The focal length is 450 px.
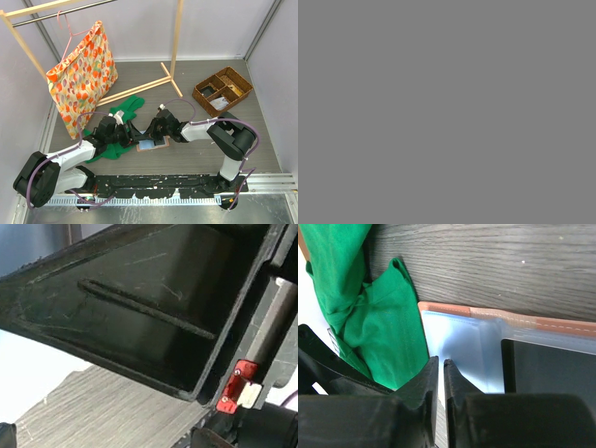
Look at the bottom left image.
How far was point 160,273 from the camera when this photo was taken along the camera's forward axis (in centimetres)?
15.6

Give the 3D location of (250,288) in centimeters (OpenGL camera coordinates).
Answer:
(3.3, 1.5, -15.2)

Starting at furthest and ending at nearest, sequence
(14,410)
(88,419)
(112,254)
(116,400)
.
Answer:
(116,400), (88,419), (14,410), (112,254)

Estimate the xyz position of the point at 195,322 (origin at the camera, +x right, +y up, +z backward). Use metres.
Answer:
(0.016, 0.004, -0.158)

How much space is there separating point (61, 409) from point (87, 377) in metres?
0.025

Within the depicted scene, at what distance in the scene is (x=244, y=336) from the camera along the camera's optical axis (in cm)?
15.0

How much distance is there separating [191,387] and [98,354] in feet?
0.112

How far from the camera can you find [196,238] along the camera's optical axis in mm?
154

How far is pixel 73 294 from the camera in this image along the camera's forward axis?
0.493 ft

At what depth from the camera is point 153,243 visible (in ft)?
0.498

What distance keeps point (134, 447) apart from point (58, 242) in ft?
0.602

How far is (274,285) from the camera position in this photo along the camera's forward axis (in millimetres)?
147

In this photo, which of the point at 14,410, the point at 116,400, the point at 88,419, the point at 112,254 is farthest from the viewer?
the point at 116,400

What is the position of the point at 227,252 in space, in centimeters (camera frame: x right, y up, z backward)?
(2.6, 2.8, -15.8)

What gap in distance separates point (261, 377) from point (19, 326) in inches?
3.28

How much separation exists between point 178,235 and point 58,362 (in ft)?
0.319

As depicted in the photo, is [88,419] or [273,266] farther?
[88,419]

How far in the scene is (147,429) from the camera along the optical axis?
337 mm

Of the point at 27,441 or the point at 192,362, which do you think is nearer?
the point at 192,362

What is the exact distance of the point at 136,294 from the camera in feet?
0.511

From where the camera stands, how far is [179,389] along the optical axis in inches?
6.15

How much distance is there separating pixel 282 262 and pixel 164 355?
50 mm

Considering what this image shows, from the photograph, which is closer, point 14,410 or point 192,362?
point 192,362
